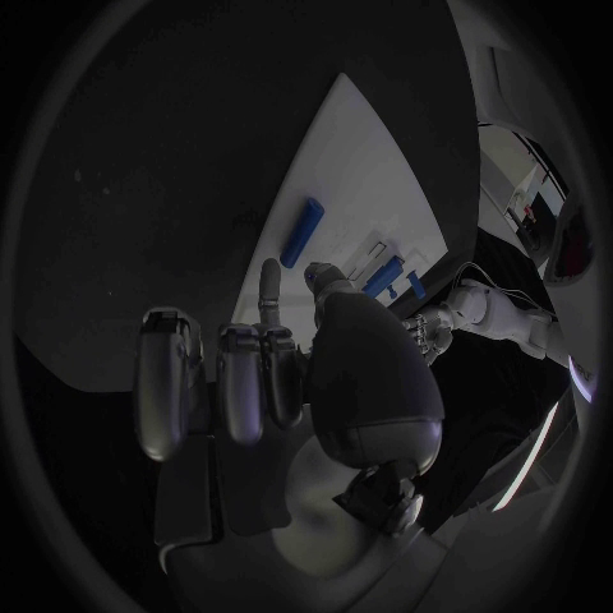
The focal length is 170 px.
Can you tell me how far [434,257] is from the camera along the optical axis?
0.974ft

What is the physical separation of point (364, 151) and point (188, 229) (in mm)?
141

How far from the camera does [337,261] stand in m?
0.192

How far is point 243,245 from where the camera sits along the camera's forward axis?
0.140 m

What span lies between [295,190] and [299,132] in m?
0.035

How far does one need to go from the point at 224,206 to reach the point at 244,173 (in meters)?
0.025

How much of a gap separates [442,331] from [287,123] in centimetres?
47.4

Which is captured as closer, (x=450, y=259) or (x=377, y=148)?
(x=377, y=148)

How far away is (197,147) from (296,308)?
0.640 feet

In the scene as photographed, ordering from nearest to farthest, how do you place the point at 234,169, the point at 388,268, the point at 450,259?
the point at 234,169 → the point at 388,268 → the point at 450,259

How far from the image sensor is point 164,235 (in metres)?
0.102

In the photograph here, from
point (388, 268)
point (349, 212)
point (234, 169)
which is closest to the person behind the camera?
point (234, 169)

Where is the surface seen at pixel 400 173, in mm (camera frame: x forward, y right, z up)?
(126, 92, 99)

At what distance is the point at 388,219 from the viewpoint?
0.550 feet

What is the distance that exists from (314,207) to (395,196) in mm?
96

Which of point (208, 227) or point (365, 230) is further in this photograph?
point (365, 230)

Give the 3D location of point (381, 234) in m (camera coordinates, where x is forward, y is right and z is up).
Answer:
(0.182, 0.093, 0.067)

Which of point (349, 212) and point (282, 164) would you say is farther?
point (349, 212)

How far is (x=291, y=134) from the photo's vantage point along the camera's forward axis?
0.286 ft

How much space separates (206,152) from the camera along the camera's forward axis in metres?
0.077

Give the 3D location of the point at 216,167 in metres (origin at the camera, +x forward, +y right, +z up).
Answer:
(0.087, -0.054, 0.070)

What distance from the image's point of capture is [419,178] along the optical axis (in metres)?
0.137

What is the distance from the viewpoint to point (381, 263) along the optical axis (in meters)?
0.224
